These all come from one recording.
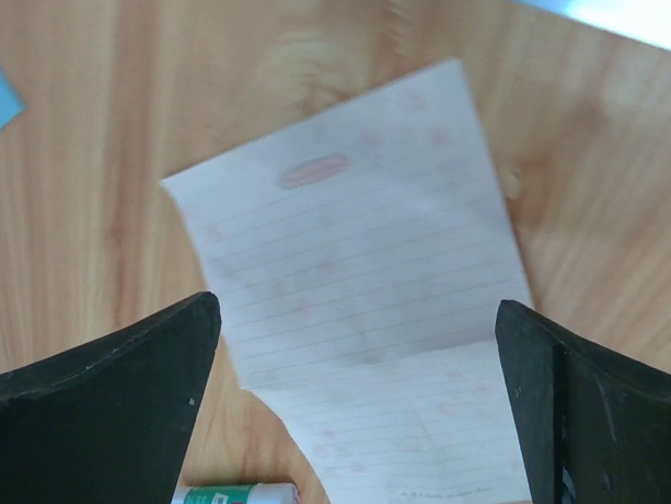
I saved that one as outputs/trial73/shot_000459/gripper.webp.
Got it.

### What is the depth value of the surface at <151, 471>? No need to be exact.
Estimated at 11 cm.

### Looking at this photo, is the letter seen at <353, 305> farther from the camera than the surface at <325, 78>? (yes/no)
Yes.

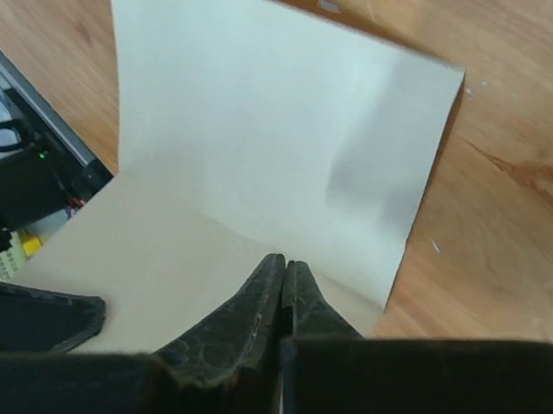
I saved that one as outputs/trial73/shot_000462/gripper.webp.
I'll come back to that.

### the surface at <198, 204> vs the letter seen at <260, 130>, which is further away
It's the surface at <198, 204>.

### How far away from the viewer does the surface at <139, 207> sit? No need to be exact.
It's roughly 24 cm from the lens.

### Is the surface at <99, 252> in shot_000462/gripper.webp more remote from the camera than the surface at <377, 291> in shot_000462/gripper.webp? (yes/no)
Yes.

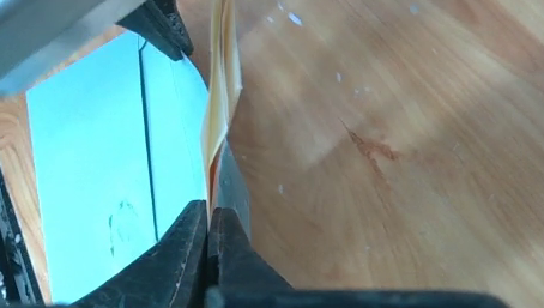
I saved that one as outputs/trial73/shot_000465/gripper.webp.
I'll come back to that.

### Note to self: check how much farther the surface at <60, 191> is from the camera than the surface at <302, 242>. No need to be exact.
About 7 cm.

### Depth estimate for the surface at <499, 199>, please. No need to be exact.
About 19 cm from the camera.

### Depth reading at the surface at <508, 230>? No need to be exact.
It's about 18 cm away.

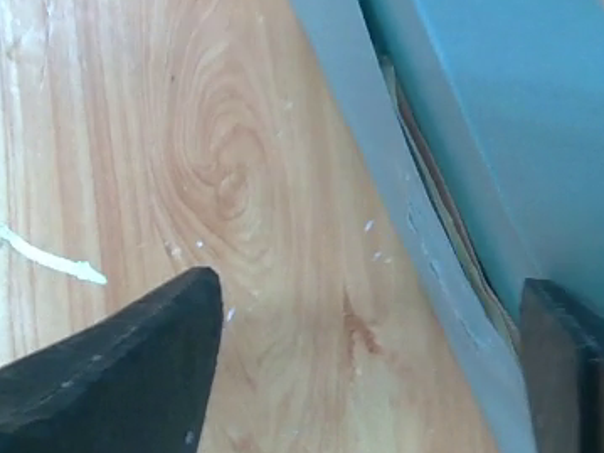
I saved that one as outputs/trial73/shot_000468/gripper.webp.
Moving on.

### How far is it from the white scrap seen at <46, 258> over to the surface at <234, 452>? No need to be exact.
Roughly 9 cm in a straight line.

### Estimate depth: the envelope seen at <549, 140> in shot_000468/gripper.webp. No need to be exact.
Its depth is about 12 cm.

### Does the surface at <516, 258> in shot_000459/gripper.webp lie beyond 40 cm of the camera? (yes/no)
No.

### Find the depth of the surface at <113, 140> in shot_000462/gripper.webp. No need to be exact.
Around 34 cm.

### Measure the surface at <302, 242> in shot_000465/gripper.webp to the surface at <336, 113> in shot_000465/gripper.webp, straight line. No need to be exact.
Somewhere around 6 cm.

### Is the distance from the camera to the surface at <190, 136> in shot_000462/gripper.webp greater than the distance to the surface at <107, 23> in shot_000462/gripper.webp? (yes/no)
No.

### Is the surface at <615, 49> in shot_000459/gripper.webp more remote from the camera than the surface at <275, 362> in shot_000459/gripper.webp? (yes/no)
No.

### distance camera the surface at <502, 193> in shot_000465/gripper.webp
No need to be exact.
Estimated at 19 cm.

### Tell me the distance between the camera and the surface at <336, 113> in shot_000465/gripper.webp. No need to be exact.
22 cm, roughly.

